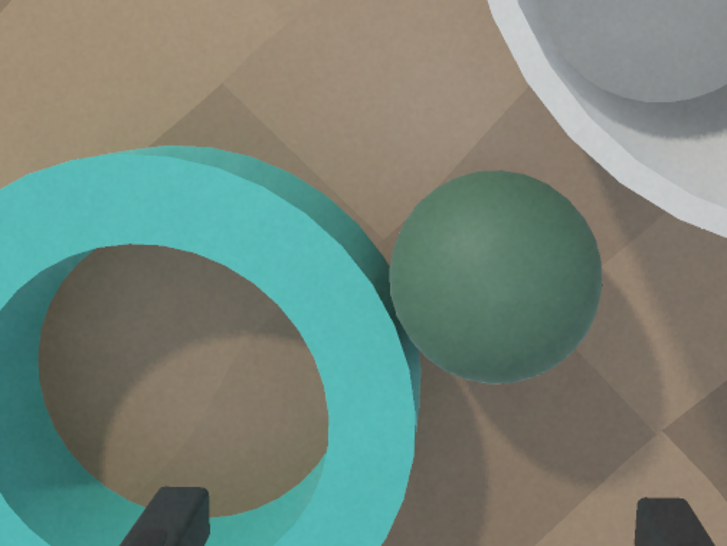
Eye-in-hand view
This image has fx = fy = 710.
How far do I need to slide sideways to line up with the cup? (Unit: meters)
right 0.061
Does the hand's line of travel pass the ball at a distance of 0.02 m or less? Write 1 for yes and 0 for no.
0
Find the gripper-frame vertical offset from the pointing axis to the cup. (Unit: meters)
up 0.081
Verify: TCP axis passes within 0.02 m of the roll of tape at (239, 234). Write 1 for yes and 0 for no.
0
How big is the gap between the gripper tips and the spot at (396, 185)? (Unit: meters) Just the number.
0.074
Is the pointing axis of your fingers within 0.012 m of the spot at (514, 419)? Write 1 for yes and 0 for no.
0
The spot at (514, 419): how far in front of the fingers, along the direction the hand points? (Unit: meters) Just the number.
0.056
